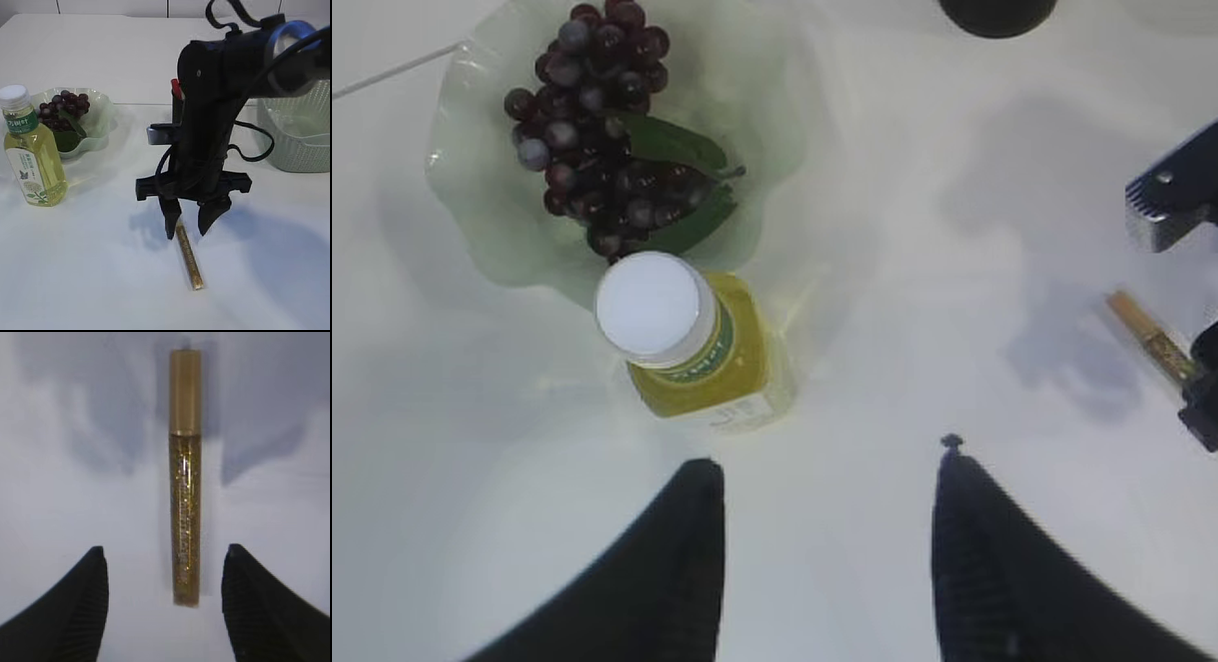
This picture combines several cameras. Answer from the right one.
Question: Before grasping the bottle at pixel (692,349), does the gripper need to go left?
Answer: Yes.

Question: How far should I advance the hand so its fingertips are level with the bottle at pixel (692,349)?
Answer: That'd be 16.4 cm.

